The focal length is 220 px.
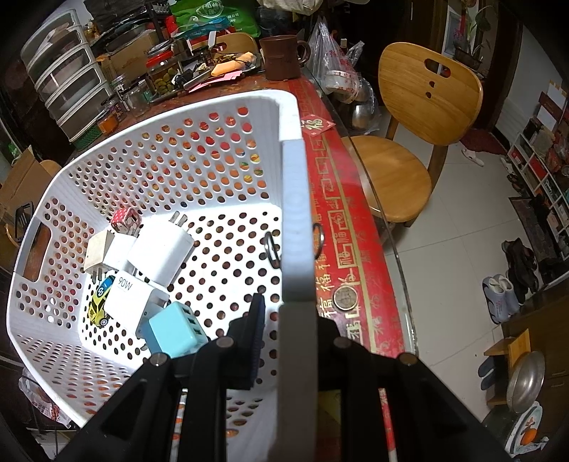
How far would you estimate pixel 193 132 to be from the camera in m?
0.159

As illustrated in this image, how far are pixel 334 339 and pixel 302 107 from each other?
412 mm

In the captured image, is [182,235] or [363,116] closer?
[182,235]

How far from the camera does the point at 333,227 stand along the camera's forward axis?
8.72 inches

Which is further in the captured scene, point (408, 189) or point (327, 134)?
point (408, 189)

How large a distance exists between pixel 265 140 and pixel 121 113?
749mm

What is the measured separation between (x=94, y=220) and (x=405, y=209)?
799 mm

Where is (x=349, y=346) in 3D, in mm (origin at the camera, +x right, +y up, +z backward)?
(25, -39, -73)

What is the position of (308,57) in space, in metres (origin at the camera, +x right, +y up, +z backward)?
(0.072, 0.519, -0.443)

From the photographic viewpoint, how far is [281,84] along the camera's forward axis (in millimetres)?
443

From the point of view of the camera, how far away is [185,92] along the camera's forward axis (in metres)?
0.492

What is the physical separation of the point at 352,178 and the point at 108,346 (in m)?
0.360

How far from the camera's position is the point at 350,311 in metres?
0.179

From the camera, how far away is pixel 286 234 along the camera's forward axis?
70mm

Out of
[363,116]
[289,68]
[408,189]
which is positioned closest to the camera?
[289,68]

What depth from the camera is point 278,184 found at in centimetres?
20.0

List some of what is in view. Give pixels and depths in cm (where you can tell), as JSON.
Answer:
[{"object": "red patterned table", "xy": [331, 199], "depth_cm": 23.9}, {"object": "wooden chair", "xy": [419, 107], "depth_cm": 61.5}, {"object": "yellow toy car", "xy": [100, 302], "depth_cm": 18.6}, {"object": "white perforated basket", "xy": [177, 159], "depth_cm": 18.1}, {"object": "teal USB charger", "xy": [177, 330], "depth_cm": 15.2}, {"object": "metal ring", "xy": [272, 248]}]

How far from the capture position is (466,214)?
1.011 metres
